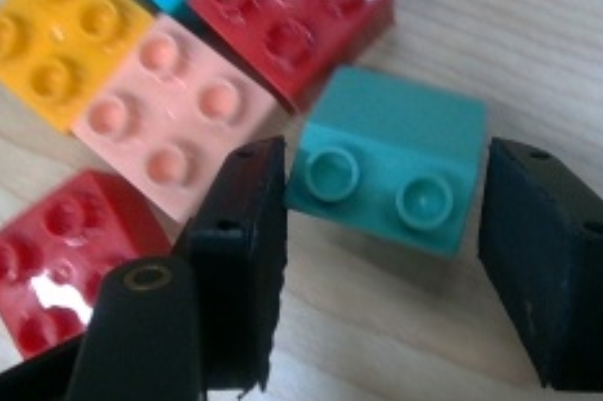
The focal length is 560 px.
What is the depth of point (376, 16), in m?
0.119
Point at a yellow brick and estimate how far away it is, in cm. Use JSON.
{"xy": [50, 45], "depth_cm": 12.0}
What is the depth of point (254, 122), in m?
0.111
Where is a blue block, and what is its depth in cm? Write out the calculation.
Location: (386, 164)
Edges: (305, 133), (474, 181)
Span in pixels = √((474 - 305)² + (181 - 133)²) = 176 px
Physical span ≈ 2.7 cm
Distance from the camera = focal length × physical span / span in pixels = 560 × 2.7 / 176 = 8.6 cm
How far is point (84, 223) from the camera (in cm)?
11.1
